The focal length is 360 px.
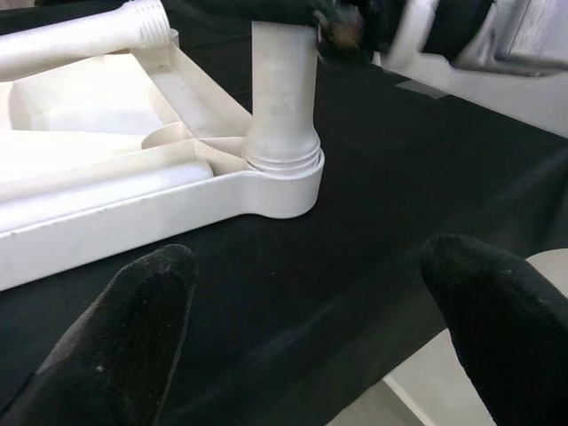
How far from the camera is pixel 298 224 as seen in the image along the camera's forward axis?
0.742ft

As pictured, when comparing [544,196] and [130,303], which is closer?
[130,303]

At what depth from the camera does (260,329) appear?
0.173 m

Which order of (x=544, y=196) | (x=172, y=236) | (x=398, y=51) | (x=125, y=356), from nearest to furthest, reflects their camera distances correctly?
1. (x=125, y=356)
2. (x=398, y=51)
3. (x=172, y=236)
4. (x=544, y=196)

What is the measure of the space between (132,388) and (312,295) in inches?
5.34

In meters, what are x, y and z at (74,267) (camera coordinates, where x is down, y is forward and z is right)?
(0.028, 0.185, -0.110)

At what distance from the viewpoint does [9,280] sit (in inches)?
6.37

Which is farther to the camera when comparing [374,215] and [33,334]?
[374,215]

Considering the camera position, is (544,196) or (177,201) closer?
(177,201)

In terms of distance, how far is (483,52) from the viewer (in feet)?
0.533

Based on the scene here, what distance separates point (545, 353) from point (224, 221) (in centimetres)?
18.1

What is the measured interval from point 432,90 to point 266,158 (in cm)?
31.3

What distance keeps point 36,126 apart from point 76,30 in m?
0.117

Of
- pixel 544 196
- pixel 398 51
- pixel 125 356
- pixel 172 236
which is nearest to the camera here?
pixel 125 356

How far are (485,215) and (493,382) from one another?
8.66 inches

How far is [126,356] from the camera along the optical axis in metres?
0.061

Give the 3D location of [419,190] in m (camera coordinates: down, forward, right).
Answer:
(-0.017, 0.269, 0.098)

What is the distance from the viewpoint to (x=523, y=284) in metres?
0.068

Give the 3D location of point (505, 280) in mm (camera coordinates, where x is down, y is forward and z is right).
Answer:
(13, 71, 43)

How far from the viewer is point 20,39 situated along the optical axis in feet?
1.036

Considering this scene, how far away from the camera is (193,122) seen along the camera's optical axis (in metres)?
0.320

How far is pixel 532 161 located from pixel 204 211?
29.4cm

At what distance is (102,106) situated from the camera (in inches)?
12.36
